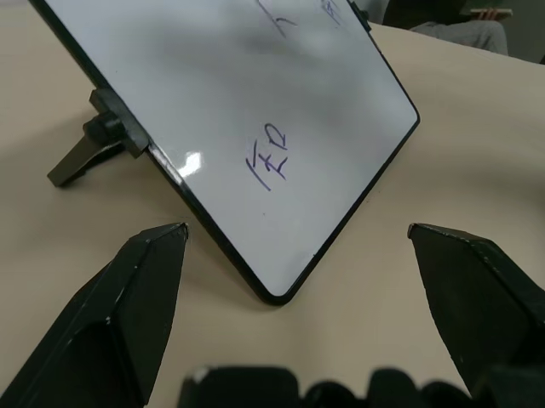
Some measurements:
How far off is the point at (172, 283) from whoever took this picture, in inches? It's about 3.5 in away.
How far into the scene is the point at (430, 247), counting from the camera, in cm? Roughly 9.4 cm from the viewpoint.
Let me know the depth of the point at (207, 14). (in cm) I'd estimate 20.3 cm.
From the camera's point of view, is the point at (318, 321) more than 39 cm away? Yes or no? no
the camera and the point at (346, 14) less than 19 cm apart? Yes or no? no
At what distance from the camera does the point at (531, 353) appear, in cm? It's roughly 6.1 cm from the lens.
